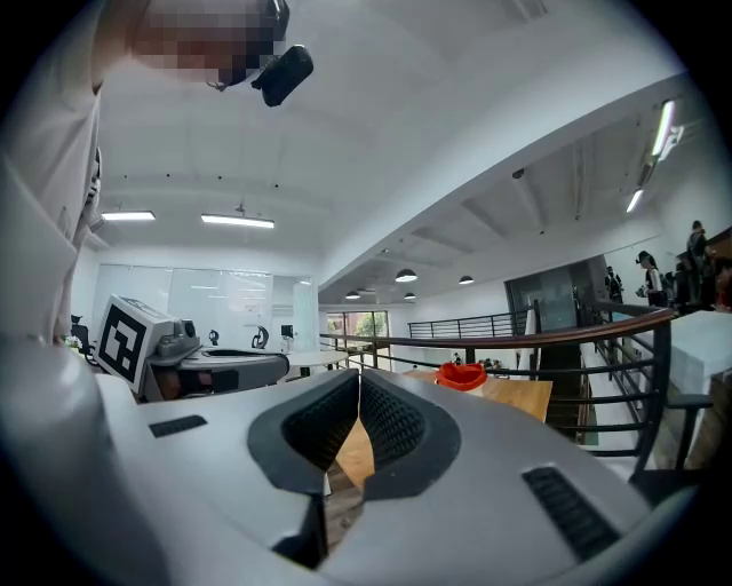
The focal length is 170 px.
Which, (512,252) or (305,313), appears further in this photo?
(512,252)

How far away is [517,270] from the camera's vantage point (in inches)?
193.11

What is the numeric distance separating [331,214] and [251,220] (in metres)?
1.722

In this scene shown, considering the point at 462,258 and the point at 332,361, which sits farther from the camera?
the point at 462,258

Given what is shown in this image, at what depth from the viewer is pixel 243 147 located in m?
1.880

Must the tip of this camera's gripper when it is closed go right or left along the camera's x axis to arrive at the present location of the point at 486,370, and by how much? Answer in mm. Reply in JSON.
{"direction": "right", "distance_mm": 912}

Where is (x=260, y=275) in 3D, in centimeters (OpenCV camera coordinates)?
(-231.8, -28.6, 355.8)

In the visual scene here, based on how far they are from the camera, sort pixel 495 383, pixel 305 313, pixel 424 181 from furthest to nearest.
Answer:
pixel 305 313, pixel 424 181, pixel 495 383

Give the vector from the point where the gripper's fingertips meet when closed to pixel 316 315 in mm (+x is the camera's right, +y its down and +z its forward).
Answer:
(-1129, 615, 3983)

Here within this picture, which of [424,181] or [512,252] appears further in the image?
[512,252]

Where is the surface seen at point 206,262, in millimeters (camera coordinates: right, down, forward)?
(-3395, -548, 2965)

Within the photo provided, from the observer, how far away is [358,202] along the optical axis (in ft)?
8.776

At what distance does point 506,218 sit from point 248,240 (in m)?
7.016

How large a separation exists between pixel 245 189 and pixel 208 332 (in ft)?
9.593

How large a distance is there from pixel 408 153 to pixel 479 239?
16.681ft

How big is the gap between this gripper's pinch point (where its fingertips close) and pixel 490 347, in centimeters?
133.0

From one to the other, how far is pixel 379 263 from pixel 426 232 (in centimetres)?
244.0

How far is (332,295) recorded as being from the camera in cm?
744.5

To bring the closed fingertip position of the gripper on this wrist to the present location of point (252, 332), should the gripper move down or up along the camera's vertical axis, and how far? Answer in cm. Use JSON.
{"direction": "down", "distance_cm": 88.8}

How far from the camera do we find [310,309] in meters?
4.143

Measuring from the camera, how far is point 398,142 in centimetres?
179.5

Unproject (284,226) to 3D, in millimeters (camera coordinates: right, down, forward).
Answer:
(-1902, -1498, 3834)

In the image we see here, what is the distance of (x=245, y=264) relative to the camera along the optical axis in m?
3.402

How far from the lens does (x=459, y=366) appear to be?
602mm

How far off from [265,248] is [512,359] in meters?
8.671

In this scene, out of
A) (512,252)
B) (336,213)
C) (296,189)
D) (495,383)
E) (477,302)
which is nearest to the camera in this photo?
(495,383)

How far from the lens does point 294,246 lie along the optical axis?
13.211ft
